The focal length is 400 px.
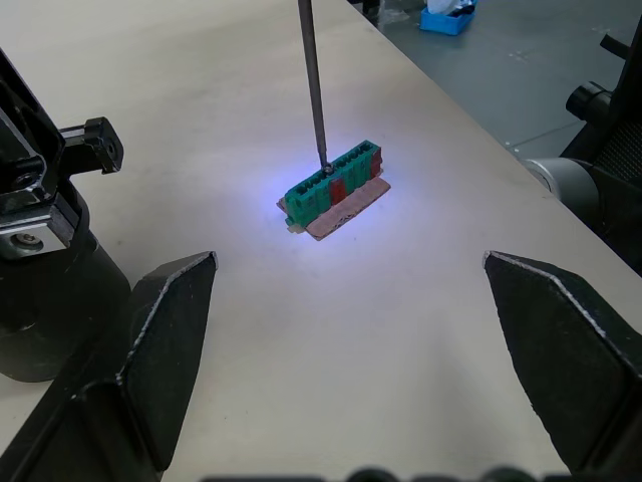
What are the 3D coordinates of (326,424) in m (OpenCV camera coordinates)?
(0.001, 0.051, 0.111)

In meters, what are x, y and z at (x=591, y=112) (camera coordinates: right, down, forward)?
(0.307, -0.149, 0.442)

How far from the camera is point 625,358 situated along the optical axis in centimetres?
5.9

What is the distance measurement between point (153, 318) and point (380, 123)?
6.45 inches

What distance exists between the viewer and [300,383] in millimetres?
119

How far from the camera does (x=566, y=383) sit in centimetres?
7.0

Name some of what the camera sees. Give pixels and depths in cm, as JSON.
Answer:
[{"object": "small green-and-brown block", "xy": [337, 191], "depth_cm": 16.0}]

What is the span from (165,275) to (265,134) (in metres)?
0.141

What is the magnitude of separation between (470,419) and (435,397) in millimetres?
10

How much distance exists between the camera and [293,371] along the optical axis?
0.122 meters

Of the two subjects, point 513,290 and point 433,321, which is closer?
point 513,290

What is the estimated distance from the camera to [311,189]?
0.497 ft

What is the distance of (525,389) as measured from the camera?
8.4 cm

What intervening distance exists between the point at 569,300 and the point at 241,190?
0.461 ft

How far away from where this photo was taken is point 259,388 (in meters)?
0.119

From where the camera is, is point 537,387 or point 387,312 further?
point 387,312

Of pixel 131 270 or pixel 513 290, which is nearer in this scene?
pixel 513 290

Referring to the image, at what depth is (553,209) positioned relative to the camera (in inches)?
5.99
